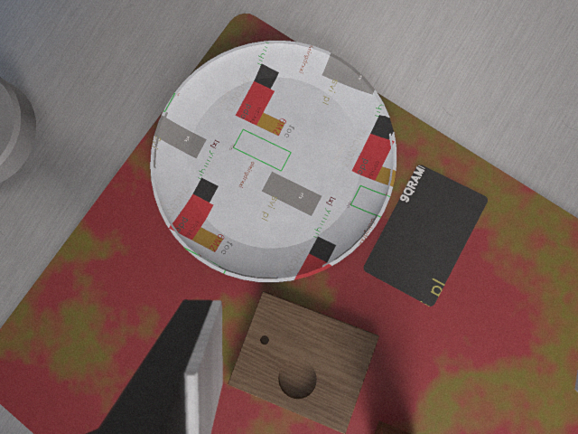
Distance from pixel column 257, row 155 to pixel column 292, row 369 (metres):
0.153 metres
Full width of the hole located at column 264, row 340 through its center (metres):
0.006 metres
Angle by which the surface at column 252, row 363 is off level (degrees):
0 deg
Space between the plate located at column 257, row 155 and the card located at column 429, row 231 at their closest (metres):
0.013 metres
